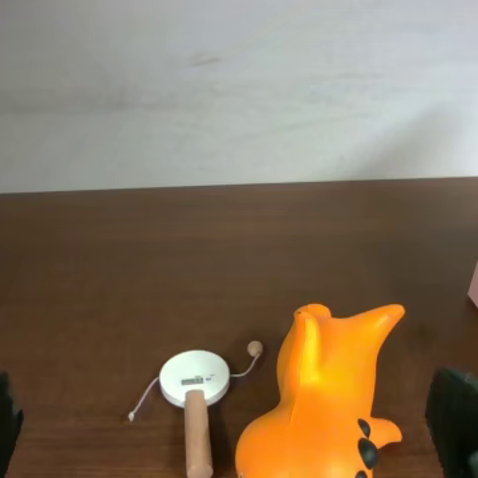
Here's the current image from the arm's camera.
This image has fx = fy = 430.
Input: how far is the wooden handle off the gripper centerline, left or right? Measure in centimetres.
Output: left 1.7 cm
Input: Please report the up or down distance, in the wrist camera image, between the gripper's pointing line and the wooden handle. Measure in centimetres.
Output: down 14.8 cm
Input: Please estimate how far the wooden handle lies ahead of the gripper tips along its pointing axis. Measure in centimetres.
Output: about 10.7 cm
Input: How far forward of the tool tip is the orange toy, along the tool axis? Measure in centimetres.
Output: about 7.2 cm
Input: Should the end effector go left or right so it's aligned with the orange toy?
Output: right
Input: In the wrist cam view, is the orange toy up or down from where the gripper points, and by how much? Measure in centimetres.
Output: down 10.4 cm
